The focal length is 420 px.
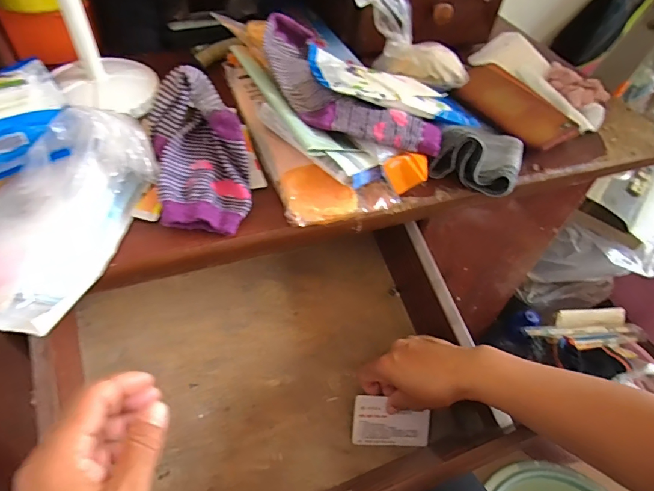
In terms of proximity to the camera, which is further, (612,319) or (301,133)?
(612,319)

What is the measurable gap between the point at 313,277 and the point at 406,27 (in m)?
0.31

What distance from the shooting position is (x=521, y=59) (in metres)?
0.52

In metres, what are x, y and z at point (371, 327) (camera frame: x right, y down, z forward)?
(0.054, 0.100, 0.513)

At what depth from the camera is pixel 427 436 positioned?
465 millimetres

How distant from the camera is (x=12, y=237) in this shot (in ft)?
0.96

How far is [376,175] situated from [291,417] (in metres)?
0.28

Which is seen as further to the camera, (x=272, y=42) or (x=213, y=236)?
(x=272, y=42)

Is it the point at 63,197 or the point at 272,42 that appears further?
the point at 272,42

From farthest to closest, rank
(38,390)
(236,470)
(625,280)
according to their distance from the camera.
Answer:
(625,280)
(236,470)
(38,390)

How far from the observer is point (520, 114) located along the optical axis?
464mm

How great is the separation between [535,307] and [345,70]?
678 mm

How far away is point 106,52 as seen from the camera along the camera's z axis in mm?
526

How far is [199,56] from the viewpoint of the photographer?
0.50 m

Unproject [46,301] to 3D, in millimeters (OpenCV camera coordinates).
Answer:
(-199, 40, 297)

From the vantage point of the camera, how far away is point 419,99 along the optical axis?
1.409ft

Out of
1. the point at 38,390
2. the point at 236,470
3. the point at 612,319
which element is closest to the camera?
the point at 38,390

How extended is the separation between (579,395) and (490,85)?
365 mm

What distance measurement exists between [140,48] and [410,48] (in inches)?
13.26

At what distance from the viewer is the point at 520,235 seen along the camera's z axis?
37.98 inches

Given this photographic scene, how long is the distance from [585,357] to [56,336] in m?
0.81

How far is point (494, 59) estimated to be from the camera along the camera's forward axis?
536mm

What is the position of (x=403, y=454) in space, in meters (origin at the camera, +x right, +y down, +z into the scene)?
(0.083, 0.228, 0.456)
